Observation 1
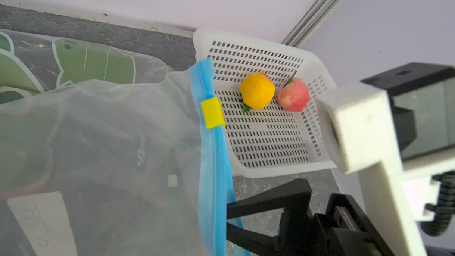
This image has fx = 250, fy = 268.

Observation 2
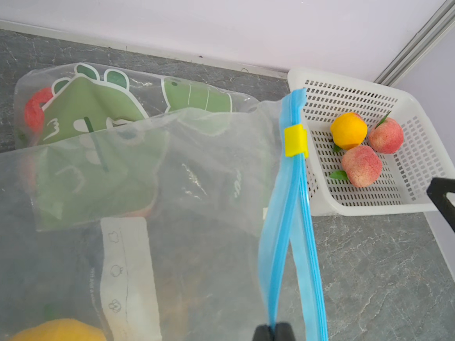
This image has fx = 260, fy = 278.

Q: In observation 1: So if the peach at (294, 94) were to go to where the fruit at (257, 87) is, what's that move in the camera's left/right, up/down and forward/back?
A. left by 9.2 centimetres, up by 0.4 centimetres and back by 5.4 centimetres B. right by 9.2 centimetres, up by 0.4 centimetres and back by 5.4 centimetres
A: A.
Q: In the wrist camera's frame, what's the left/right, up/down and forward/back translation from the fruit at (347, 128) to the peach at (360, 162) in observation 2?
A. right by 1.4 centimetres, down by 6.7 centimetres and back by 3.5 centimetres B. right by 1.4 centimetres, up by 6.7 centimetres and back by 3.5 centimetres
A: A.
